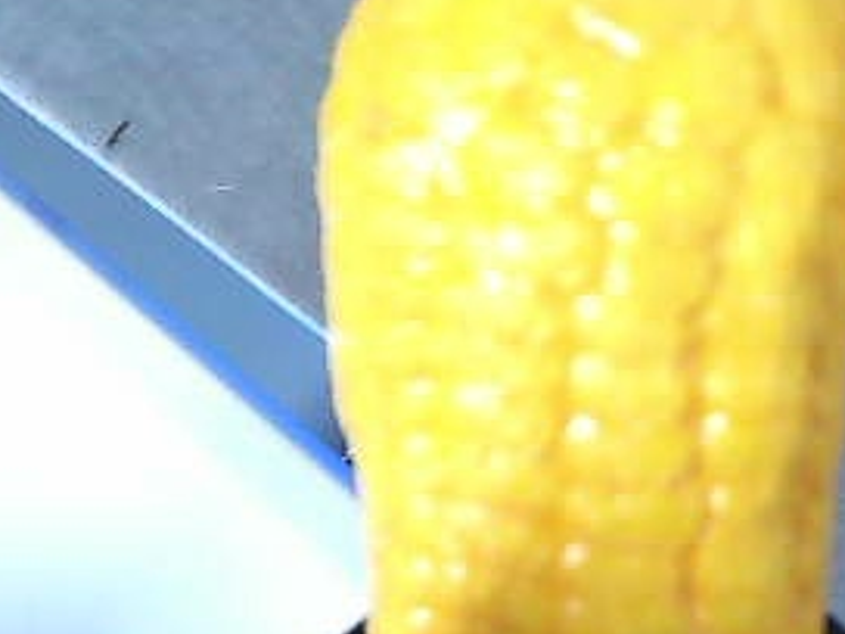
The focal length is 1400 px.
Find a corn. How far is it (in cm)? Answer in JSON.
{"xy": [607, 405], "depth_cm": 9.0}
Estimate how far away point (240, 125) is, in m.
0.362
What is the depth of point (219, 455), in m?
0.352
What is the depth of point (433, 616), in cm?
9.7
